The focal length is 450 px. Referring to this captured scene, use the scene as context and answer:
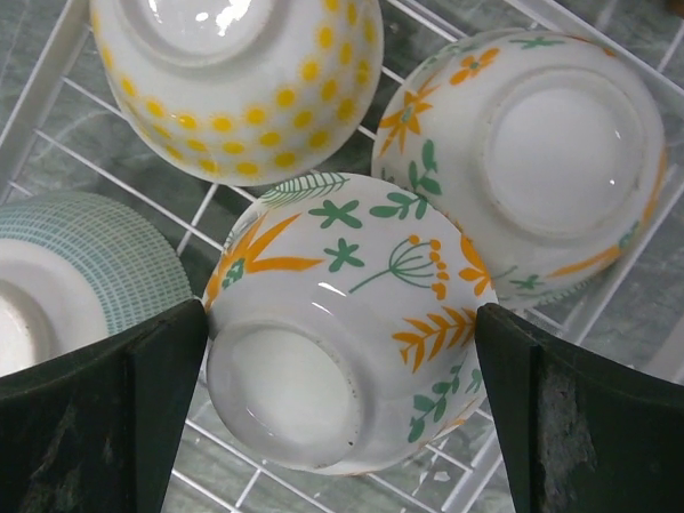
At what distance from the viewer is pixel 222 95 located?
153 mm

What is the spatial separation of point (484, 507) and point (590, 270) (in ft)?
0.562

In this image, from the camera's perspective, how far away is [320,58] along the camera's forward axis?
0.154 metres

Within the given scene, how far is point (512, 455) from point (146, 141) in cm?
18.0

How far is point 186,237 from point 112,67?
10.7cm

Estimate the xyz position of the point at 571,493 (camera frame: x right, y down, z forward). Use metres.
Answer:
(0.044, 0.045, 0.084)

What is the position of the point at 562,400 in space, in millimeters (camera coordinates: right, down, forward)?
(44, 29, 87)

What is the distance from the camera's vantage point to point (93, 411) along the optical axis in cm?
8.5

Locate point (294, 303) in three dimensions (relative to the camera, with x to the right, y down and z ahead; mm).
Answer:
(-13, 13, 123)

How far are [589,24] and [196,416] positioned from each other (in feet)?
0.995

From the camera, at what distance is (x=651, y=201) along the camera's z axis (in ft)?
0.497

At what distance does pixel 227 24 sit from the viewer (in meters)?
0.145

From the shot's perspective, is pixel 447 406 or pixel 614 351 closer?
pixel 447 406

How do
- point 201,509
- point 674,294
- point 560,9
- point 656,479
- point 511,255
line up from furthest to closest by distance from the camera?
point 201,509 → point 674,294 → point 560,9 → point 511,255 → point 656,479

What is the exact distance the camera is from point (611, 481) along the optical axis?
7.1cm

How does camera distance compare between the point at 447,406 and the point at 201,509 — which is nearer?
the point at 447,406

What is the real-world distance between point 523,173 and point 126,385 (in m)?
0.127

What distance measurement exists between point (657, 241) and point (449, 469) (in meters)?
0.171

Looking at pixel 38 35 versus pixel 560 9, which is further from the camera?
pixel 38 35

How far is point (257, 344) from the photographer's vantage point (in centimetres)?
12.7

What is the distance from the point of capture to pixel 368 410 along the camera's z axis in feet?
0.400

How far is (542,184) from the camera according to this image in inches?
5.64

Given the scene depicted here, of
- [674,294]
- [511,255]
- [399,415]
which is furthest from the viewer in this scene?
[674,294]
